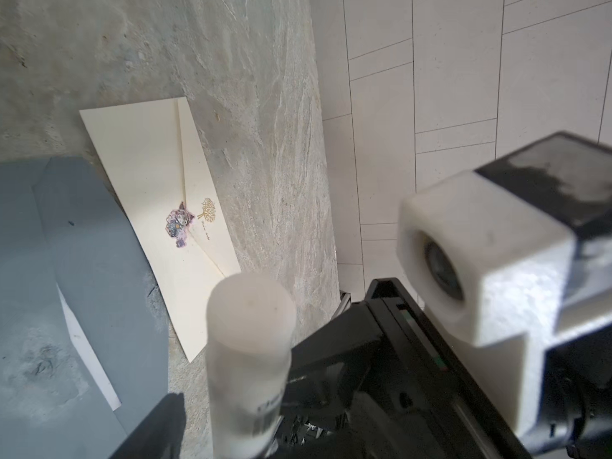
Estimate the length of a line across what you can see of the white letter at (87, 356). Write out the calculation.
True span ≈ 8.7 cm
Opposite edges: (61, 307), (116, 409)
Span in pixels = √((116 - 61)² + (409 - 307)²) = 116 px
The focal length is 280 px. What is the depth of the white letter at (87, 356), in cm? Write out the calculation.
Distance = focal length × true span / span in pixels = 280 × 8.7 / 116 = 21.0 cm
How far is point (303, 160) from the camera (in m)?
0.510
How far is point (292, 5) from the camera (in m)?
0.465
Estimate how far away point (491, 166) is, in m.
0.072
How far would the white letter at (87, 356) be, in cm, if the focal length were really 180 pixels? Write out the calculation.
Distance = focal length × true span / span in pixels = 180 × 8.7 / 116 = 13.5 cm
